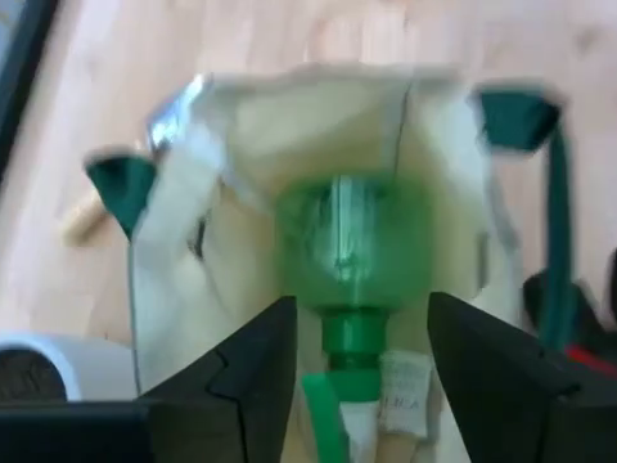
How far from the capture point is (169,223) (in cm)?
16.0

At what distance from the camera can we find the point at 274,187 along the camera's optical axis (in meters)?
0.226

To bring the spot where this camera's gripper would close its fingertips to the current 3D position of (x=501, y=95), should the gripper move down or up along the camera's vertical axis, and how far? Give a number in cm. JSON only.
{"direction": "up", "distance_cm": 6.8}

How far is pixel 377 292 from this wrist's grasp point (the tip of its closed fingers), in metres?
0.099

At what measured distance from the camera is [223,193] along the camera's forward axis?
0.616ft

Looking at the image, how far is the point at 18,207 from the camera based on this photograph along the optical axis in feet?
1.141

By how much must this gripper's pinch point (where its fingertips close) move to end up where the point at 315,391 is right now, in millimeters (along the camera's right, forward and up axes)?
(-11, 54, -43)

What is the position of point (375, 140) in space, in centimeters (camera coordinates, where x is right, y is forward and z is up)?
(3.4, 21.1, 4.6)

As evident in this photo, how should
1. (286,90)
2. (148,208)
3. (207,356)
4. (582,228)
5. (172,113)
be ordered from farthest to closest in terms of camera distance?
(172,113) > (582,228) > (286,90) > (148,208) > (207,356)

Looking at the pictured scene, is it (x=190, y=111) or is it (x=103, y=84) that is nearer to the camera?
(x=190, y=111)

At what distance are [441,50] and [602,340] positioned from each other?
0.757 ft

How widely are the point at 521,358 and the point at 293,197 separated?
0.555 ft

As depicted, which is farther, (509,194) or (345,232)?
(509,194)

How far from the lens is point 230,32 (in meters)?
0.364

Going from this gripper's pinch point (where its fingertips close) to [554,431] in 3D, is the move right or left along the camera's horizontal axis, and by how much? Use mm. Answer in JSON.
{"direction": "right", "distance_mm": 20}

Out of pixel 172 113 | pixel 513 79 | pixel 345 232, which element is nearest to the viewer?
pixel 345 232

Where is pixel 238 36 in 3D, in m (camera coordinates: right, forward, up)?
(-0.060, 0.361, 0.168)

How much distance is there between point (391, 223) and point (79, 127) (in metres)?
0.295

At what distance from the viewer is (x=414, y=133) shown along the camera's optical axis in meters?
0.188

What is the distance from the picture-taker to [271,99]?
0.187 meters

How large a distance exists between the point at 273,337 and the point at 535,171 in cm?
25.7

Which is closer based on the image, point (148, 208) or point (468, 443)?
point (468, 443)

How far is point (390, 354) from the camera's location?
0.243 m

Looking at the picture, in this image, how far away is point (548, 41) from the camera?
301mm

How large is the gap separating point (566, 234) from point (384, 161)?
92 millimetres

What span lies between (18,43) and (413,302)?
423 mm

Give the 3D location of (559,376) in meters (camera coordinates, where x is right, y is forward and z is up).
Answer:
(0.038, 0.061, -0.022)
